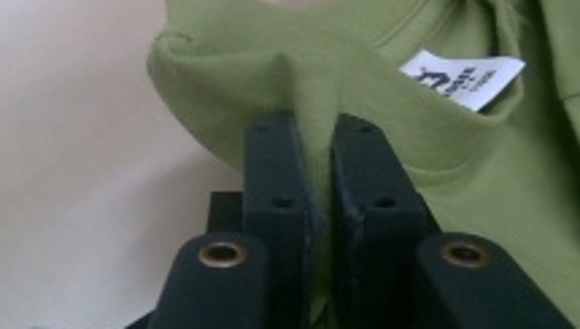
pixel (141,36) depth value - 18.9 cm
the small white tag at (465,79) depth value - 16.6 cm
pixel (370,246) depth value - 7.8 cm
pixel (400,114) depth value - 14.9 cm
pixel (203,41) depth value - 13.6 cm
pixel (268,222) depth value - 7.8 cm
